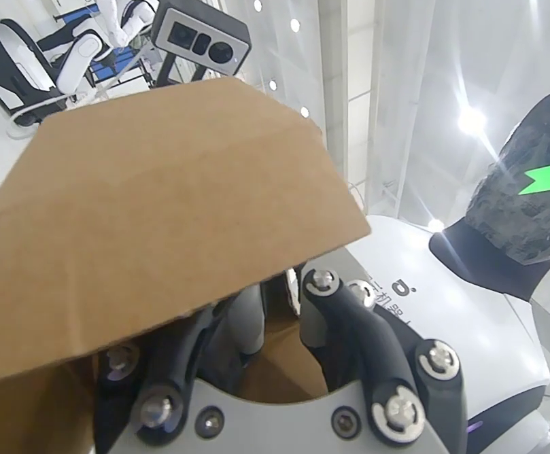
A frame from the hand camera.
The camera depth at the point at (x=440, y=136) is 517.3 cm.
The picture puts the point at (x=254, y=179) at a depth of 7.8 cm.
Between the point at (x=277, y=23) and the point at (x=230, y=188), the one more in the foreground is the point at (x=230, y=188).
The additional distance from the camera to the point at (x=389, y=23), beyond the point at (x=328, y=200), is 464.2 cm.
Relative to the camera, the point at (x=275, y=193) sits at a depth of 7.5 cm.
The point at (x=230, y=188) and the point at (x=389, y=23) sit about 590.9 cm from each other.
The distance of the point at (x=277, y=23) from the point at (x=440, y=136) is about 368.9 cm.
